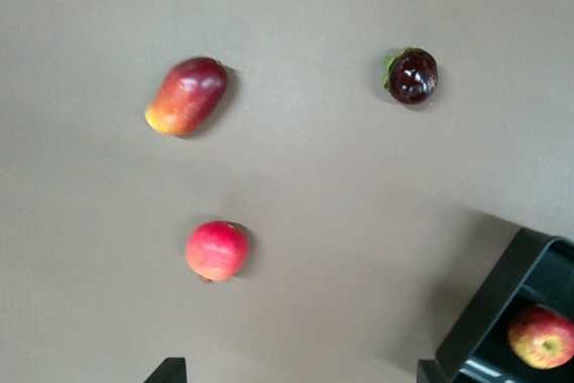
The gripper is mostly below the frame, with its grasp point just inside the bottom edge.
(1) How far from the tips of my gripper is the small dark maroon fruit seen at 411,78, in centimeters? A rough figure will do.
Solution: 38 cm.
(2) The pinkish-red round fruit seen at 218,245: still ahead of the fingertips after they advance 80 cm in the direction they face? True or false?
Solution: False
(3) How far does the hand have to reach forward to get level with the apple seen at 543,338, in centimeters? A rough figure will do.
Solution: Looks like 30 cm.
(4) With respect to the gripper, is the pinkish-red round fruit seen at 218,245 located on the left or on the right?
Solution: I'm going with left.
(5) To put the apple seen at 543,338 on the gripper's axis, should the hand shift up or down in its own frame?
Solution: Shift down.
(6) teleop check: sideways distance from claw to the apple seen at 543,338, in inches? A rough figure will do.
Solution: Probably 11 in right.
